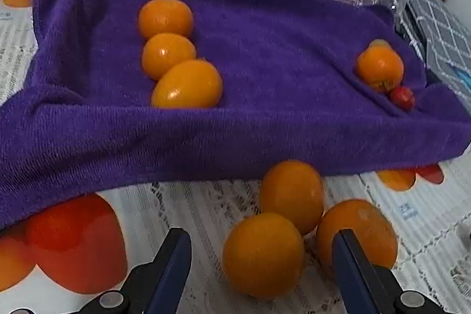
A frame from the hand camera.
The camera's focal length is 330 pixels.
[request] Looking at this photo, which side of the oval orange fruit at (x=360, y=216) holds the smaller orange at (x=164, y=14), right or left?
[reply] Left
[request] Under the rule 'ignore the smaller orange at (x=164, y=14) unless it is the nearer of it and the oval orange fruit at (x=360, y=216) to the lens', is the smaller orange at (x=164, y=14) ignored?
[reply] Yes
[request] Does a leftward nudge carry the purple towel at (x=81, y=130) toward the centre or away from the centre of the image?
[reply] Away from the centre
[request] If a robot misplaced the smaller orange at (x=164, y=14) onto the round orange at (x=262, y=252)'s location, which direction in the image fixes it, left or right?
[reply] Left
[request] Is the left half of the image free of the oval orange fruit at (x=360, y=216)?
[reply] Yes
